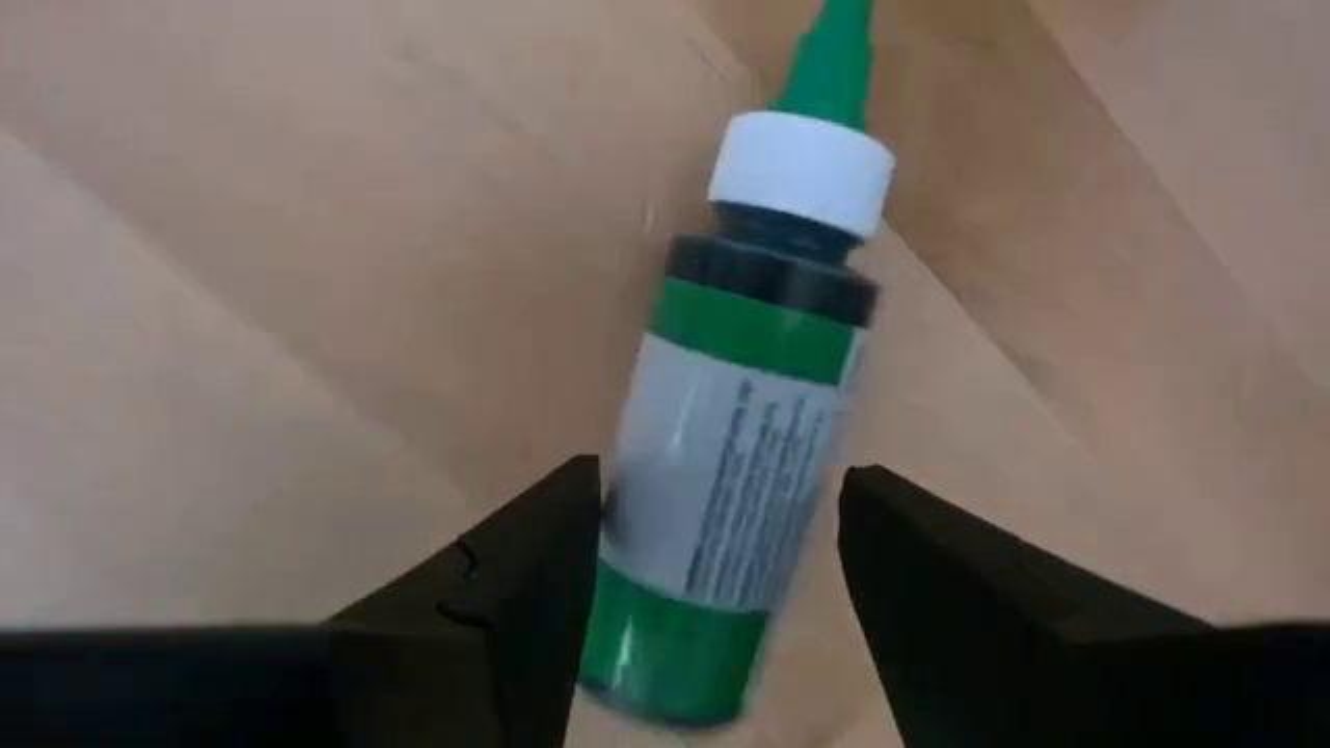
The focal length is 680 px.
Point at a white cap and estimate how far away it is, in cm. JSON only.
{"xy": [801, 167], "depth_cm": 9.4}
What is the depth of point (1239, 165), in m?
0.141
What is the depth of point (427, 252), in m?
0.121
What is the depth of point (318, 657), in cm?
3.5
